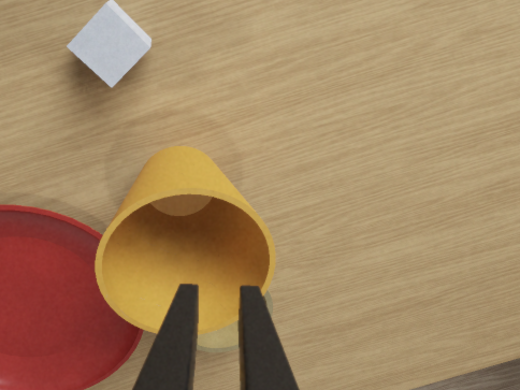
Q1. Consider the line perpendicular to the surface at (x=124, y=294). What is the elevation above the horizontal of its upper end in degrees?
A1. About 10 deg

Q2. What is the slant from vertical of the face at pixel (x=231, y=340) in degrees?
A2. About 2 deg

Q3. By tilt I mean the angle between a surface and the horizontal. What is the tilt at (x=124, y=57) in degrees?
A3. About 0 deg

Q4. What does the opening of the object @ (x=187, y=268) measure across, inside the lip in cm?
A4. About 8.1 cm

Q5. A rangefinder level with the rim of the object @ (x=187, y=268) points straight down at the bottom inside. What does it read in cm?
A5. About 9.2 cm

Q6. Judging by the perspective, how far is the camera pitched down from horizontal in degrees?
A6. About 60 deg

